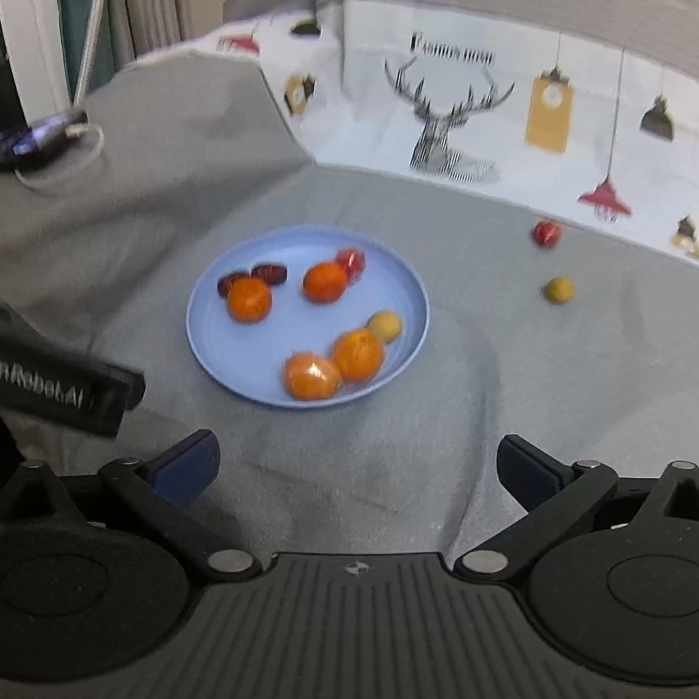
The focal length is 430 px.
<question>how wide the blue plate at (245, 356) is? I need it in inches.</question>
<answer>About 7.8 in.</answer>
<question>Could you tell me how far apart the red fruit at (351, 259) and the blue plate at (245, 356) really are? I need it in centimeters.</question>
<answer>Close to 12.7 cm.</answer>
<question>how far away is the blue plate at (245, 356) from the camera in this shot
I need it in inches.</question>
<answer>I'd say 13.2 in.</answer>
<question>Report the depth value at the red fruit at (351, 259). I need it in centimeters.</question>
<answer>Around 38.2 cm.</answer>
